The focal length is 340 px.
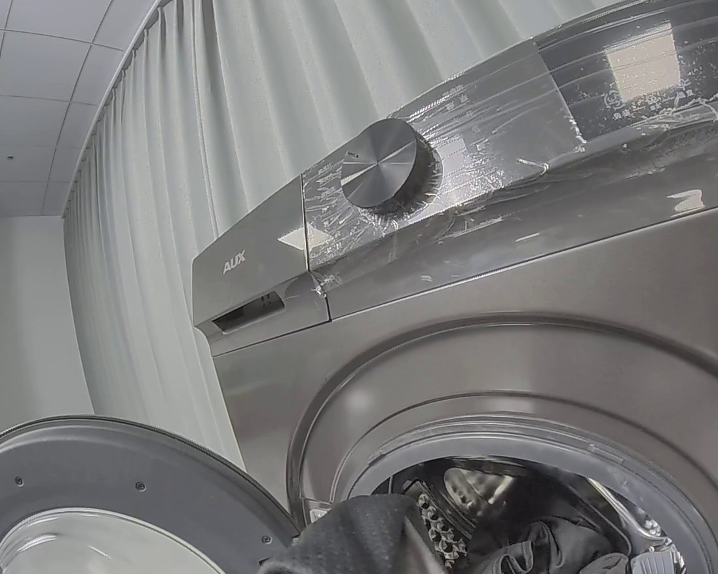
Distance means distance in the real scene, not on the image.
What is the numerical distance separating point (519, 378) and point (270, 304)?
216 millimetres

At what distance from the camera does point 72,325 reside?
312.7 centimetres

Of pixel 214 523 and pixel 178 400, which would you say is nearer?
pixel 214 523

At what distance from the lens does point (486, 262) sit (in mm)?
181

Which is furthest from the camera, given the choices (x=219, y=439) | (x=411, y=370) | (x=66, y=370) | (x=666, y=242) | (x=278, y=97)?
(x=66, y=370)

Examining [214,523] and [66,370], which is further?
[66,370]

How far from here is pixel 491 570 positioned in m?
0.320

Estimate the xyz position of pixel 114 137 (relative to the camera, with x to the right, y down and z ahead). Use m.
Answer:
(-1.729, -1.112, 2.039)

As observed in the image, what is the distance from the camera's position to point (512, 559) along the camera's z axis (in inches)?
12.80

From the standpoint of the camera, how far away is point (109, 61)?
189.0cm

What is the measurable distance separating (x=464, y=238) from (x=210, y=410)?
55.99 inches

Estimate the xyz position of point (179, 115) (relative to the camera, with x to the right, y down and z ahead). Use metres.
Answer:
(-0.808, -0.797, 1.376)

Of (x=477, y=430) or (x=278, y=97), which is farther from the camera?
(x=278, y=97)

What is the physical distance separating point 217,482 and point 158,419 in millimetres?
1866

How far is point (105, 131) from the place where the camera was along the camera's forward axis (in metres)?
2.216

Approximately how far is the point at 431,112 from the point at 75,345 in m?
4.380

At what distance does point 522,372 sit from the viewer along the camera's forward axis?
0.181 metres

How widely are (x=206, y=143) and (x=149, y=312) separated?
98.0cm

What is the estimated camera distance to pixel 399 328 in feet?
0.720

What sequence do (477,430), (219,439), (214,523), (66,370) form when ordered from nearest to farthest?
(477,430) < (214,523) < (219,439) < (66,370)

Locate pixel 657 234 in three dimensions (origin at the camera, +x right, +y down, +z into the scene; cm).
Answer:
(13.9, -2.8, 12.8)

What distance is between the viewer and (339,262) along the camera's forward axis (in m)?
0.238

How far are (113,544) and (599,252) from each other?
44.0cm
